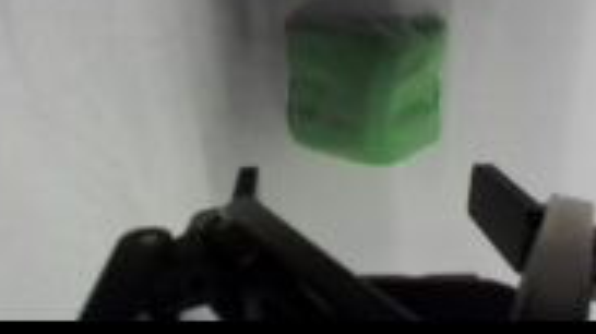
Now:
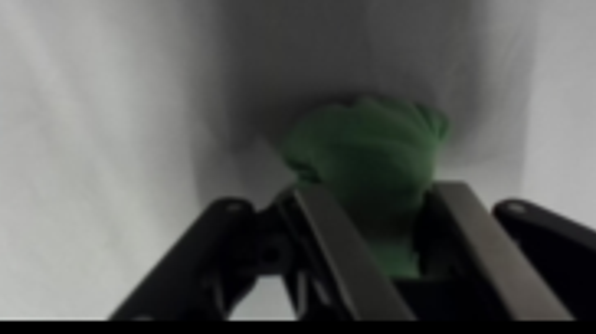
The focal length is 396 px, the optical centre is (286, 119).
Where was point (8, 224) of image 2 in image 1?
[137, 115]
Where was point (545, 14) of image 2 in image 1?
out of view
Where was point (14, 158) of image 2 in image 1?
[147, 68]
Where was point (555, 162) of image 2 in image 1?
[498, 75]
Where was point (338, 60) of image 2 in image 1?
[362, 4]
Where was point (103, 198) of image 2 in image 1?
[203, 96]
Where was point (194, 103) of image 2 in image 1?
[268, 31]
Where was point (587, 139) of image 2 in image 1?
[518, 60]
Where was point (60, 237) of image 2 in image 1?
[171, 125]
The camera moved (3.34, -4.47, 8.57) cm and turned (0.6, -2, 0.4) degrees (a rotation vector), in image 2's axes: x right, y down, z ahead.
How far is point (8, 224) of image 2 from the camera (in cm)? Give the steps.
Match in image 1: (137, 115)
Lens distortion: small
With the camera's turn undone = (137, 115) rotated by (-0.6, 2, -0.4) degrees = (153, 120)
Disparity in x = 153 - 8 = 145 px
Pixels from centre = 153 - 286 = -133 px
Depth = (focal length * move right - pixels from centre * move ahead) / disparity = (396 * 3.34 - (-133) * 8.57) / 145 = (1322.64 - (-1139.81)) / 145 = 2462.45 / 145 = 17.0 cm
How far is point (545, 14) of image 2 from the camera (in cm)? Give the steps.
Match in image 1: out of view, so can't triangulate
Depth by eye ≈ 14.8 cm
